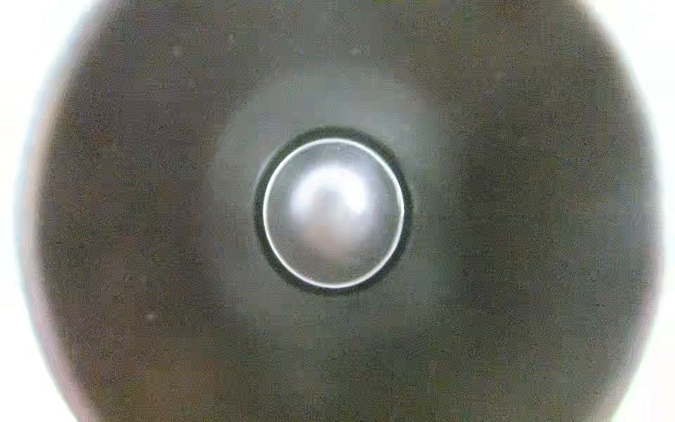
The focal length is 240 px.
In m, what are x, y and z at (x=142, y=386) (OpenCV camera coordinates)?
(-0.054, 0.043, 0.067)

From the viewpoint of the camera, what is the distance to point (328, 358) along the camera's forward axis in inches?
3.31

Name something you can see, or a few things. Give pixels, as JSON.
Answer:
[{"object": "black cup", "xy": [146, 219]}]

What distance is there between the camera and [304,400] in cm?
8.7

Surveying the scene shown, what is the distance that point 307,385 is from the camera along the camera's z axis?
0.302ft

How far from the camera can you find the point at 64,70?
58 millimetres

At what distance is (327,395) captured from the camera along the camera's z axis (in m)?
0.068

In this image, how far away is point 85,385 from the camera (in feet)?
0.190

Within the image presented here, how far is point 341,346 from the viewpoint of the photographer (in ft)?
0.355

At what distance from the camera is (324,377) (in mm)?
74

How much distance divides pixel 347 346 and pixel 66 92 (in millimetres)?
121

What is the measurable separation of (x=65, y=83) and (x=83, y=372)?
67 millimetres

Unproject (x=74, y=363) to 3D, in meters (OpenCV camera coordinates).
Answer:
(-0.063, 0.032, 0.058)
